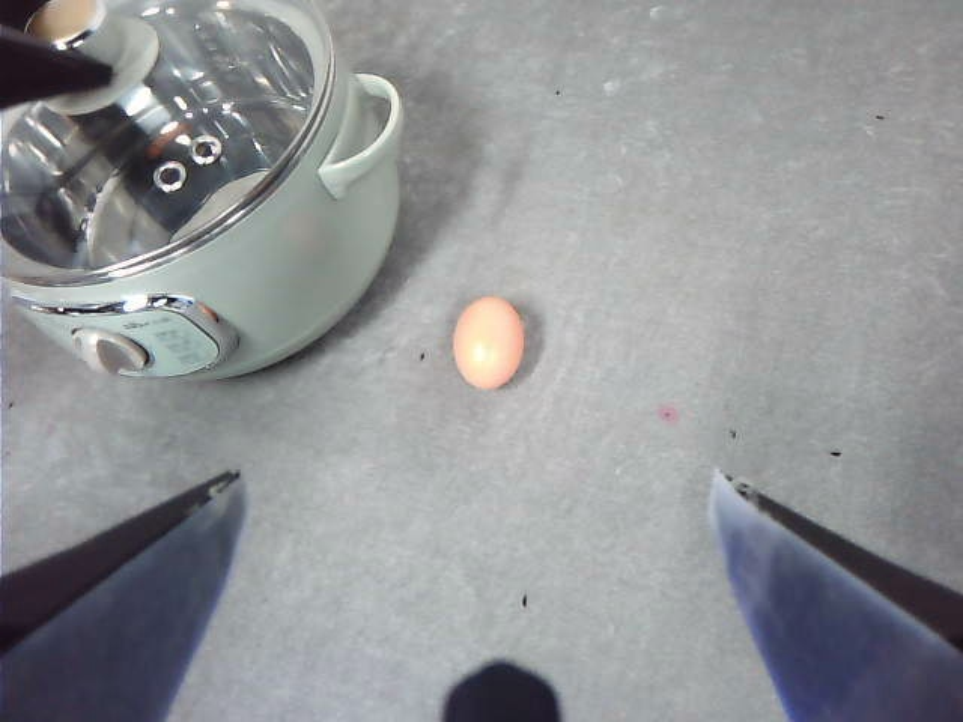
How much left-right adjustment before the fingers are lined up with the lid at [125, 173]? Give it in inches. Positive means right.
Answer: -9
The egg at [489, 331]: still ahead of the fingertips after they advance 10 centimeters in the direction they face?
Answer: yes
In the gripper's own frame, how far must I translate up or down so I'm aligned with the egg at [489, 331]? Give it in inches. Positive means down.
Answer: 2
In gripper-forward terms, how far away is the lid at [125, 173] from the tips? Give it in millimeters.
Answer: 340
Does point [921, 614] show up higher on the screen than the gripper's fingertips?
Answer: no
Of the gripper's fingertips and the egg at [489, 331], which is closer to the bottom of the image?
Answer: the gripper's fingertips
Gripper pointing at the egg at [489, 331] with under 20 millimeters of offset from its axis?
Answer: no
